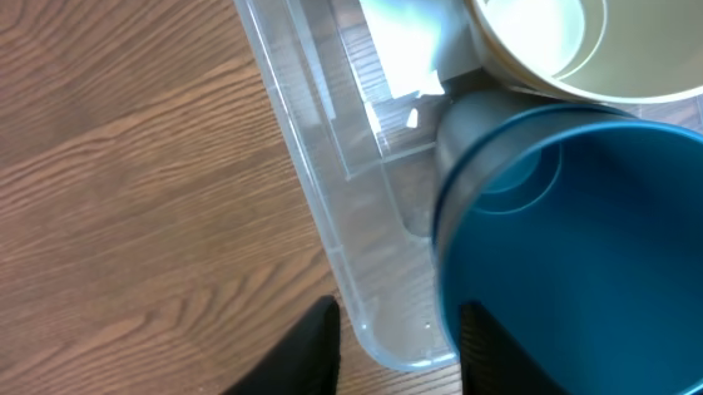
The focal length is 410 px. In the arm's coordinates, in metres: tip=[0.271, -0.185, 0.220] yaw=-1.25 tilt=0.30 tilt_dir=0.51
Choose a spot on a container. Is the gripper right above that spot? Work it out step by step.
Container: pixel (357, 123)
Where the gripper would land: (418, 166)
Gap right in the picture ≈ -0.048 m
Gap up in the picture ≈ 0.033 m
Picture right, in the arm's axes = (cos(yaw), sin(yaw)) = (cos(-1.25), sin(-1.25)) = (0.315, -0.949)
Picture up, in the arm's axes = (-sin(yaw), cos(yaw)) = (0.949, 0.315)
Move = gap right × picture right + gap up × picture up = -0.048 × (0.315, -0.949) + 0.033 × (0.949, 0.315) = (0.016, 0.056) m
Target = tip + move = (0.271, -0.185) + (0.016, 0.056) = (0.287, -0.129) m
Distance to move = √(0.016² + 0.056²) = 0.058 m
Lined up (within 0.02 m)? 0.058 ≥ 0.02, so no
